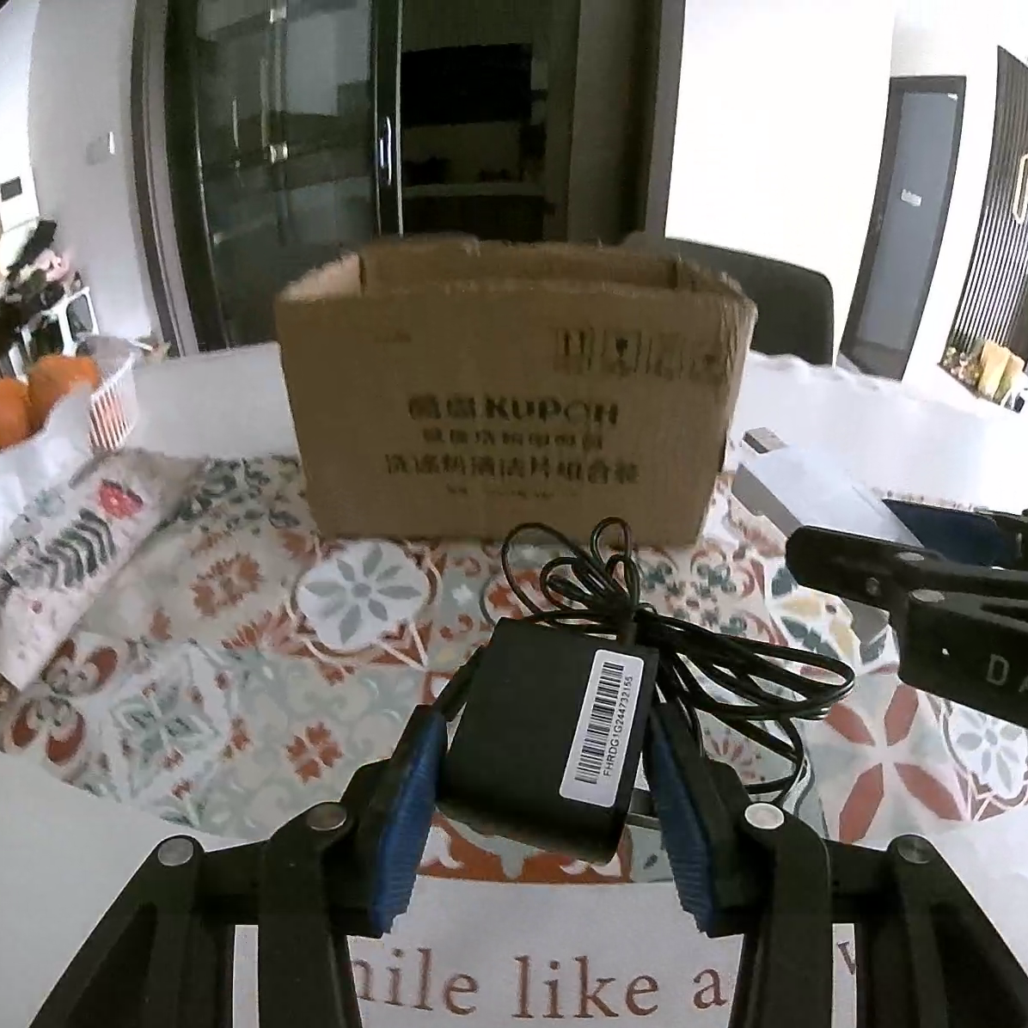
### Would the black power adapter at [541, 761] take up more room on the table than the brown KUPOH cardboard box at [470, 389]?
no

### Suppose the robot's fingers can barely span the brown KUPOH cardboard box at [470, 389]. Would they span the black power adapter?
yes

